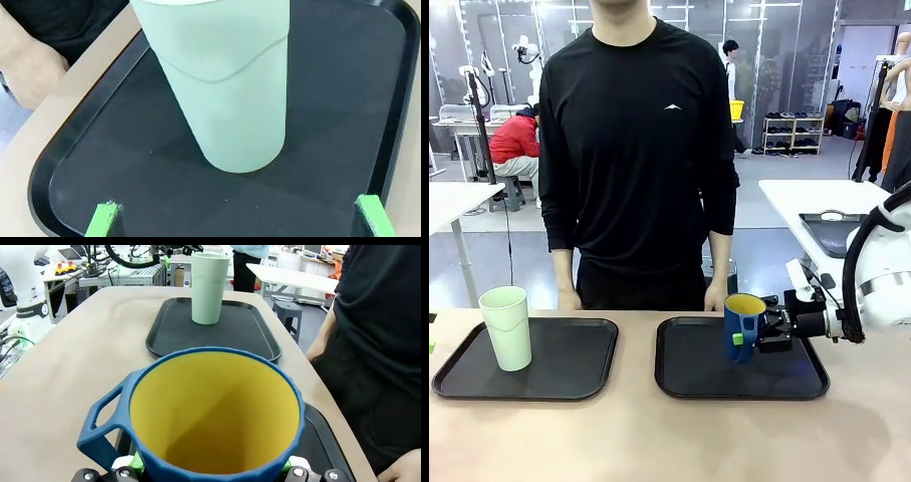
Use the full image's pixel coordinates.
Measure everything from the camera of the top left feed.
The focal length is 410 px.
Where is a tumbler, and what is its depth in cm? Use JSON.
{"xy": [214, 40], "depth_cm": 18.8}
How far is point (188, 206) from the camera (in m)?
0.284
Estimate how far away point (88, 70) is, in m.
0.400
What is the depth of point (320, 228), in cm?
25.9
